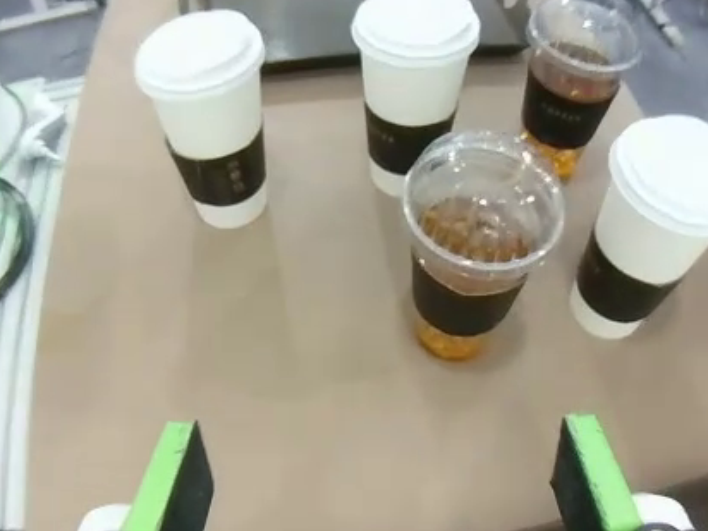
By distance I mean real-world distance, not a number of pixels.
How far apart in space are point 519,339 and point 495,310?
0.094 meters

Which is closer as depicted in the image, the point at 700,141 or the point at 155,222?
the point at 700,141

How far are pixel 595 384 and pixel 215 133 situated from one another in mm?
325

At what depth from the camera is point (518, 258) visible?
12.48 inches

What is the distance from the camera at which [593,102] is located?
0.445 meters

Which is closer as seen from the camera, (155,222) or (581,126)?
(581,126)

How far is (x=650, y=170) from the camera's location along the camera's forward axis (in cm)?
32.5

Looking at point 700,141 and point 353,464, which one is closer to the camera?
point 700,141

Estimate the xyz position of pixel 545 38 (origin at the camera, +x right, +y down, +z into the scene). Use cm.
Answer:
(14.0, -16.8, 42.5)

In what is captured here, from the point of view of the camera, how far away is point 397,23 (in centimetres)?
40.3

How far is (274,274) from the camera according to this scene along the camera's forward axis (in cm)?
48.8

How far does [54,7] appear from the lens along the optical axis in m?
2.226

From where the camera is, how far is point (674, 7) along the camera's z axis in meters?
2.248

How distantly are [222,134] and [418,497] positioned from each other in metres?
0.277

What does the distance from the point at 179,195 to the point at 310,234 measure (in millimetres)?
128

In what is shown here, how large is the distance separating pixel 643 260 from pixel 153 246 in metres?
0.378

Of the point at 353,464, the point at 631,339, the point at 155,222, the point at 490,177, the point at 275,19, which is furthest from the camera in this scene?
the point at 275,19

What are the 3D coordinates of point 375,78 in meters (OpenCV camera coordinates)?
(0.014, -0.133, 0.427)

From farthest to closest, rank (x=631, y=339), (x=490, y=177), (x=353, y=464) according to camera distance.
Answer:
(x=631, y=339) → (x=353, y=464) → (x=490, y=177)

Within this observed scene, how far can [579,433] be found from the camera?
11.8 cm

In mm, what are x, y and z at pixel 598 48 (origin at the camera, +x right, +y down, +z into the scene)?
(176, -158, 409)

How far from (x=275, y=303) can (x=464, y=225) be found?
0.197 m

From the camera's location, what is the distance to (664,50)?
2052mm
